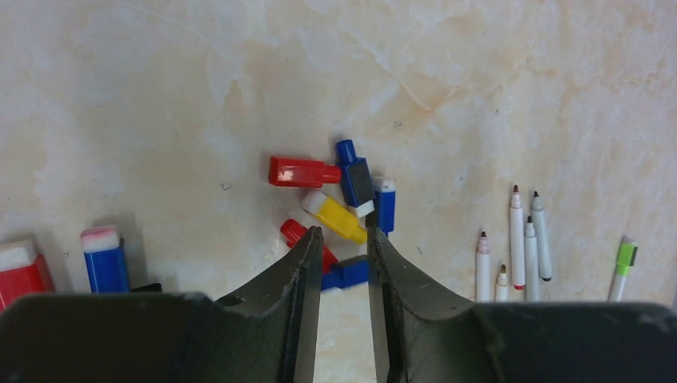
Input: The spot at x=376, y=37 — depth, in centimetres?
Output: 18 cm
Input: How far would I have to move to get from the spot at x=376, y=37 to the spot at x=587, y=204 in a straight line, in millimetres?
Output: 274 mm
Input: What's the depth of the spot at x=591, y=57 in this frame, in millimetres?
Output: 288 mm
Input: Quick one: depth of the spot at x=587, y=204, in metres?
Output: 0.32 m
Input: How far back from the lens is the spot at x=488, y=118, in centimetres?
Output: 23 cm
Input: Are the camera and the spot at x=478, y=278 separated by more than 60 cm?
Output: No
